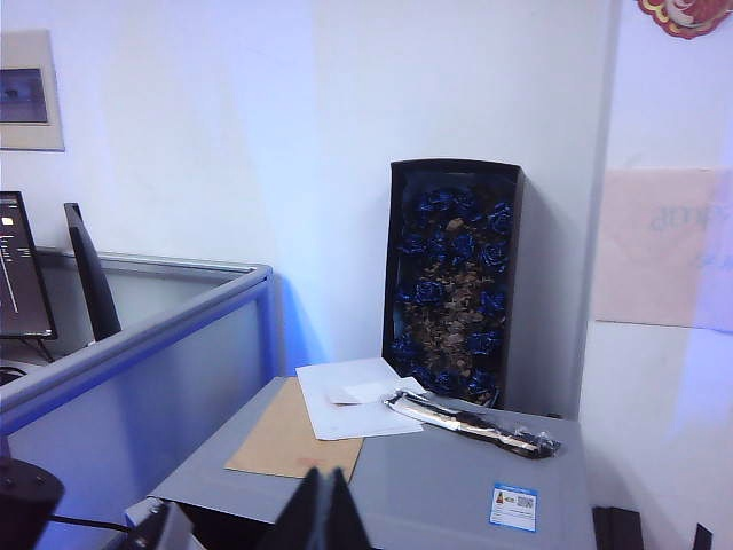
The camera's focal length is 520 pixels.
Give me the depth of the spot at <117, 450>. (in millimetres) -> Approximately 722 millimetres.
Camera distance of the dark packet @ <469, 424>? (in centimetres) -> Approximately 66.6 centimetres.
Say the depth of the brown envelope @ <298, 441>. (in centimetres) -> Approximately 64.2 centimetres.
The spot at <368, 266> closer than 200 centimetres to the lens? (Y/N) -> Y.
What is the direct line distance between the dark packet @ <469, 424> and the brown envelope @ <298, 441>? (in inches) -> Approximately 8.5 inches.
